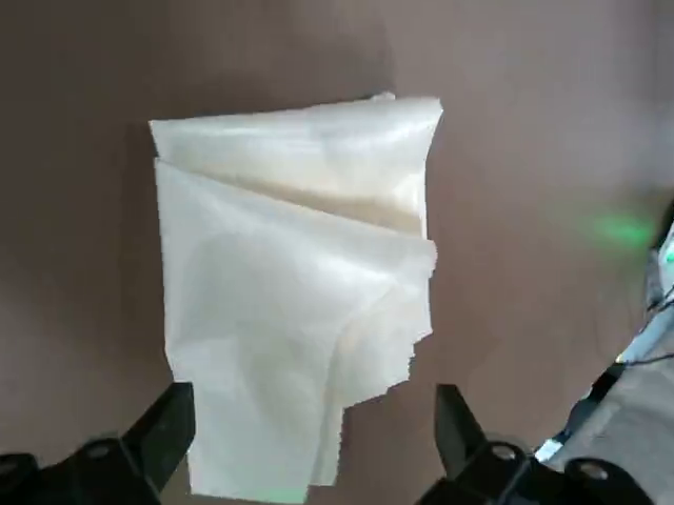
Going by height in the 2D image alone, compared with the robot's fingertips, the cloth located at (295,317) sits higher.
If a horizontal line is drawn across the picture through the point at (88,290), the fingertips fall below it.
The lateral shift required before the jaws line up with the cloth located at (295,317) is 0.019 m to the left.
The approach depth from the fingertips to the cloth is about 0.084 m.
